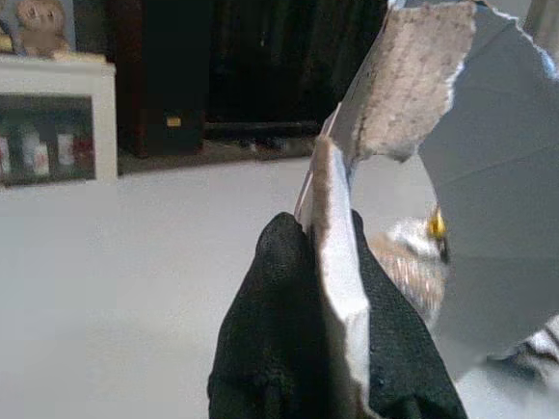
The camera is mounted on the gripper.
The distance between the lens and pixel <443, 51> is 0.073 meters.
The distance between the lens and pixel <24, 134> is 0.961 meters.
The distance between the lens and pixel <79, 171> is 1.076 meters.
